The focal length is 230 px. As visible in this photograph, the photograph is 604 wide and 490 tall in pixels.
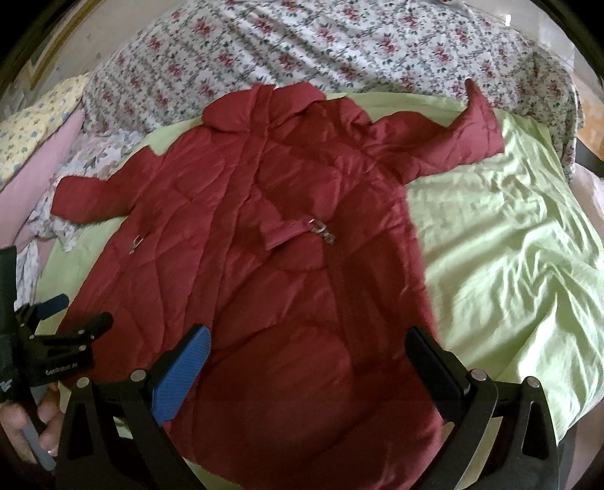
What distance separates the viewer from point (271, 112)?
38.3cm

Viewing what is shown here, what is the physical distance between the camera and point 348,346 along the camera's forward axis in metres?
0.168

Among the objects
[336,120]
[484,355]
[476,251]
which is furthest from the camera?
[336,120]

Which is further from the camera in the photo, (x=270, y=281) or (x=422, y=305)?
(x=270, y=281)

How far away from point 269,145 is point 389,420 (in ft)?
1.372

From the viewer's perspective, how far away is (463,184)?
0.281m

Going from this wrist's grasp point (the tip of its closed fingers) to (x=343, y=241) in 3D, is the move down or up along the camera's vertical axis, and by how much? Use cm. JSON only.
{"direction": "up", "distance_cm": 5.3}

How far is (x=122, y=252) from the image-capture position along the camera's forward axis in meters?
0.295

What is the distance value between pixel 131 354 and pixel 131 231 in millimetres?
218

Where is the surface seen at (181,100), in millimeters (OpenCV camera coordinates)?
(-339, -431, 455)

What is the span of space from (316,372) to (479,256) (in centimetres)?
21.9

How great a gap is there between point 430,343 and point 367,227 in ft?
0.529

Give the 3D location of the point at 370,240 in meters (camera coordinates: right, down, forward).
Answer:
(0.062, -0.017, 0.218)

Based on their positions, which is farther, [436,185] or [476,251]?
[436,185]

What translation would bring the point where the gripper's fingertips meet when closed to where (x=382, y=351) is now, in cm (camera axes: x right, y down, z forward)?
(5.5, 3.3, 2.7)

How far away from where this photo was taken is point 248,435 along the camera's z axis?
0.132 metres

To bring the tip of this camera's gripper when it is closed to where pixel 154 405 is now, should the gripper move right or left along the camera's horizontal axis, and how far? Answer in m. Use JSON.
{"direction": "left", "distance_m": 0.051}

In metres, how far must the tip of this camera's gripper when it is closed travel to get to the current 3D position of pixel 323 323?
0.062

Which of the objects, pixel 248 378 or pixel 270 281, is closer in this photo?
pixel 248 378

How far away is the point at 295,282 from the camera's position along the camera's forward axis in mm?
219

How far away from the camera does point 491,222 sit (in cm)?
23.8

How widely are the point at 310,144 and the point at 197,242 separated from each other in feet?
0.735

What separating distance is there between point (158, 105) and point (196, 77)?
0.153 meters

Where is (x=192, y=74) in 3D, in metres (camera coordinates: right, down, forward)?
(-0.287, -0.464, 0.392)

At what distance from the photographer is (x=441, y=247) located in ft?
0.764

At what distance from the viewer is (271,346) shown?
0.594ft

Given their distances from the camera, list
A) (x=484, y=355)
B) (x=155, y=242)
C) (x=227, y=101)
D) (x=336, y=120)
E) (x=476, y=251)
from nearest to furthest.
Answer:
(x=484, y=355)
(x=476, y=251)
(x=155, y=242)
(x=336, y=120)
(x=227, y=101)
